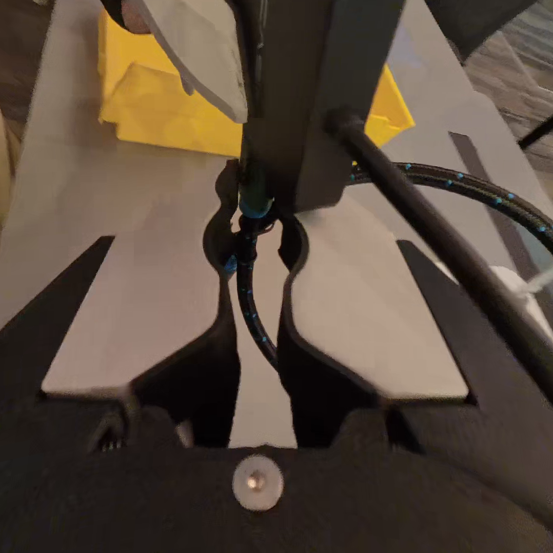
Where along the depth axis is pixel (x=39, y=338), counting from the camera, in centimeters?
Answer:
7.1 centimeters
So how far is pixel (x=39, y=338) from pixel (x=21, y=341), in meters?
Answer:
0.003 meters
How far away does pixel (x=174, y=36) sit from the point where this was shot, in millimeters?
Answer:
95 millimeters
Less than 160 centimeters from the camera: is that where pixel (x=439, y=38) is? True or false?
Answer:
True
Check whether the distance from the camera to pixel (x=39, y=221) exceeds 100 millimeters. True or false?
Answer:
True
